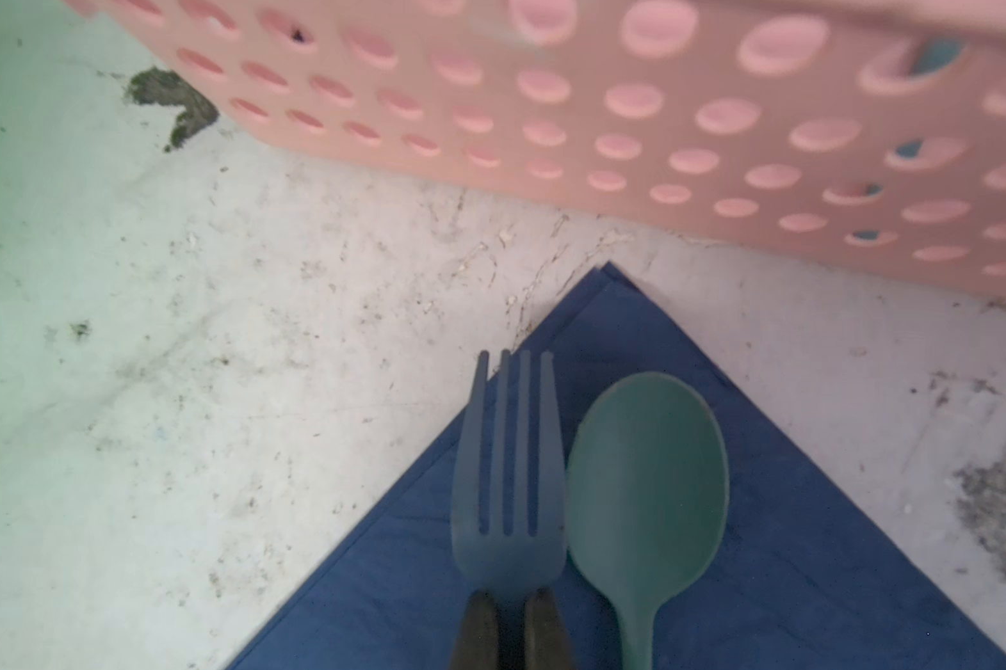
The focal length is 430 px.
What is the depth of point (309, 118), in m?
0.105
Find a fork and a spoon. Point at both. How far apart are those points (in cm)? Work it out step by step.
Fork: at (516, 562), depth ≈ 8.5 cm
Spoon: at (649, 458), depth ≈ 10.6 cm
Gap in the image plane ≈ 3.6 cm
Depth gap = 10.6 - 8.5 = 2.1 cm
Straight-line distance = √(gap in the image plane² + depth gap²) = √(3.6² + 2.1²) = 4.2 cm
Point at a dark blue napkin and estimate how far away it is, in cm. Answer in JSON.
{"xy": [819, 655], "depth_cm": 10.8}
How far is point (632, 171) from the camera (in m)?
0.092
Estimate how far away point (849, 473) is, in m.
0.113
